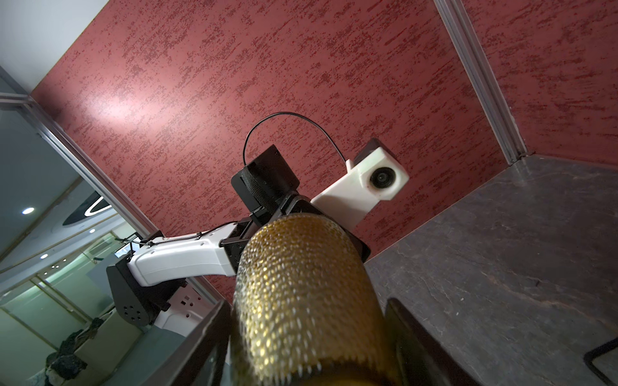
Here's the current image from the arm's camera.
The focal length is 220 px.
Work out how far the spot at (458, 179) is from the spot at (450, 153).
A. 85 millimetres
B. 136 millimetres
A
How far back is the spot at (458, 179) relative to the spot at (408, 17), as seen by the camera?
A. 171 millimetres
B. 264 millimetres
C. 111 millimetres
C
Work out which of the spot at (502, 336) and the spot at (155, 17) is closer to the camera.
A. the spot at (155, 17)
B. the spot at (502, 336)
B
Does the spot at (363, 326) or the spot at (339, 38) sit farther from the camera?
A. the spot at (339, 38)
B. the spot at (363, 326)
A
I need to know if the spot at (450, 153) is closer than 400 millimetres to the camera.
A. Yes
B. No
B
